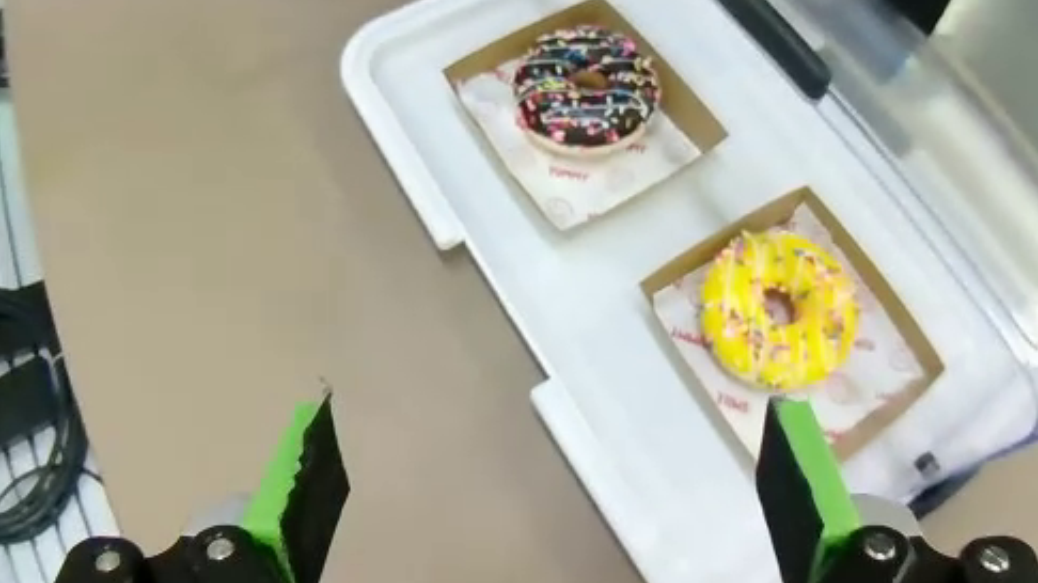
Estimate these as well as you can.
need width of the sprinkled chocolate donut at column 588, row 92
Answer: 9.0 cm
